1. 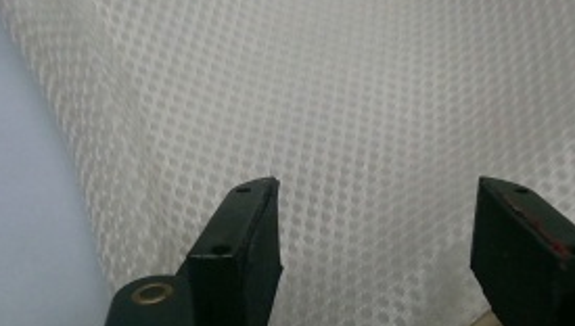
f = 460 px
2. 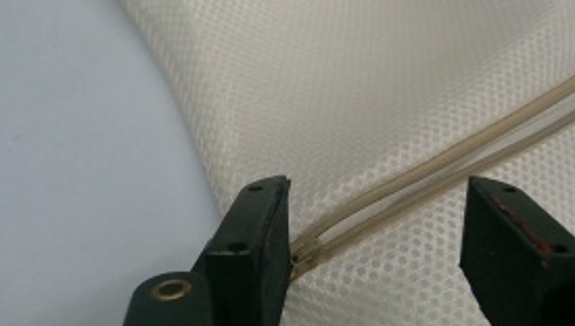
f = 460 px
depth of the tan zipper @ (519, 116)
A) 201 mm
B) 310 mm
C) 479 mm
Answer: A) 201 mm
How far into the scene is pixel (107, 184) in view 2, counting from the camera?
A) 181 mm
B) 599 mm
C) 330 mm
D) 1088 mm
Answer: A) 181 mm
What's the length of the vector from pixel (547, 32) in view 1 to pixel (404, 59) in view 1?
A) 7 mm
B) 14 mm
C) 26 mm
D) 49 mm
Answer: D) 49 mm
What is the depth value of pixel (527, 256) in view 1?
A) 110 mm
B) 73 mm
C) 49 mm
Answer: B) 73 mm
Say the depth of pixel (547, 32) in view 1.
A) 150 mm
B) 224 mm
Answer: A) 150 mm
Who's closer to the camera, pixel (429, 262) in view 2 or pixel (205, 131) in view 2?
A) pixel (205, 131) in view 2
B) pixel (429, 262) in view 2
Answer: B) pixel (429, 262) in view 2
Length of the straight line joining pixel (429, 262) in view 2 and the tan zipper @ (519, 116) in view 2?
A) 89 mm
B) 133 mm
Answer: A) 89 mm
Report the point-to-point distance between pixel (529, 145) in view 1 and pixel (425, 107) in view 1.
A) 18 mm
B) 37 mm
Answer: B) 37 mm
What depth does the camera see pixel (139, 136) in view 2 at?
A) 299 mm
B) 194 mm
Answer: B) 194 mm
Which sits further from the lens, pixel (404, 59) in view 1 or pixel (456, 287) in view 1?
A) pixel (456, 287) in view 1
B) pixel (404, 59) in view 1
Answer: B) pixel (404, 59) in view 1
